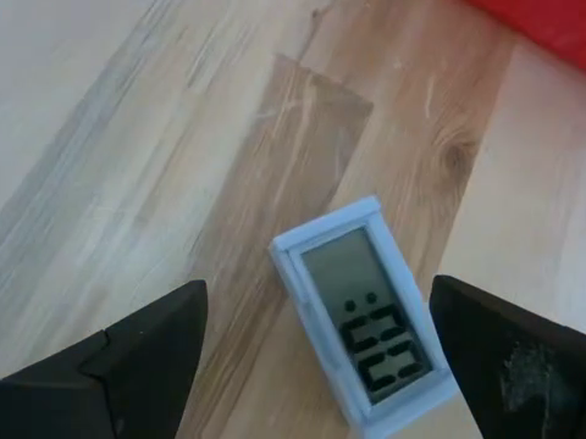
<question>Which one's further back, pixel (431,253) or pixel (26,221)?
A) pixel (431,253)
B) pixel (26,221)</question>
<answer>A</answer>
<question>Work out which of pixel (5,356) and pixel (497,172) is closer to the camera.
A) pixel (497,172)
B) pixel (5,356)</question>
<answer>B</answer>
<question>Can you tell if pixel (349,262) is more than 10 inches away from the camera?
A) No
B) Yes</question>
<answer>A</answer>
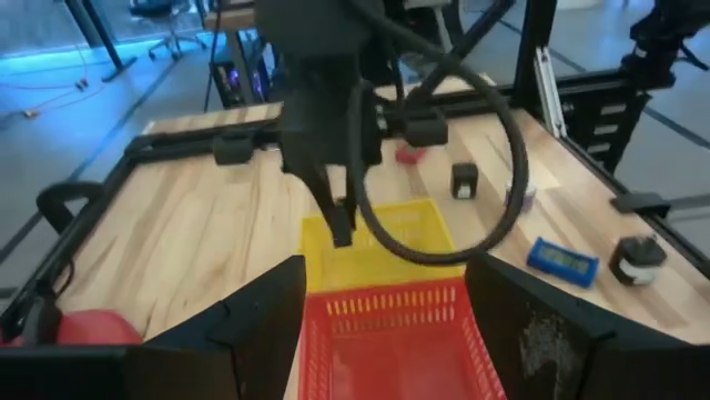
<question>Which one's further back, pixel (428,140) or pixel (320,352)?
A) pixel (320,352)
B) pixel (428,140)</question>
<answer>A</answer>
<question>Work out which of pixel (324,183) and pixel (652,88) is closer to the camera.
A) pixel (652,88)
B) pixel (324,183)</question>
<answer>B</answer>
<question>Can you tell if pixel (161,21) is more than 100 inches away from the camera?
A) Yes
B) No</question>
<answer>A</answer>
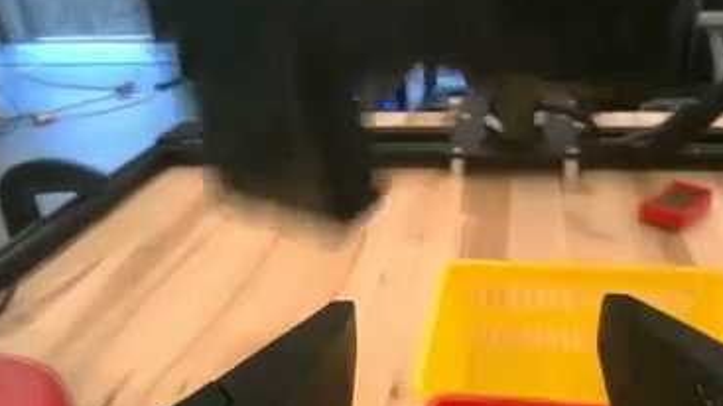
<question>Which one's further back, pixel (410,170) or pixel (633,251)?
A) pixel (410,170)
B) pixel (633,251)</question>
<answer>A</answer>
<question>Work out which of pixel (28,136) and pixel (60,190) is closer to the camera.
A) pixel (60,190)
B) pixel (28,136)</question>
<answer>A</answer>
<question>Can you tell if pixel (641,401) is more than 5.5 inches away from the camera?
A) Yes
B) No</question>
<answer>B</answer>
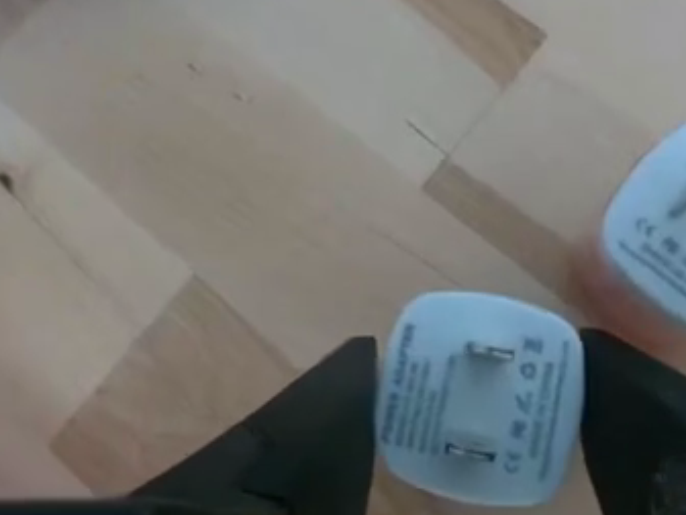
<question>Which one's further back, pixel (670,191) or pixel (164,15)?
A) pixel (164,15)
B) pixel (670,191)</question>
<answer>A</answer>
<question>Work out which of pixel (292,436) and pixel (413,236) is closer to the camera.
A) pixel (413,236)
B) pixel (292,436)</question>
<answer>B</answer>
<question>Can you tell if pixel (305,250) is more than 8.8 inches away from the camera?
A) Yes
B) No</question>
<answer>B</answer>
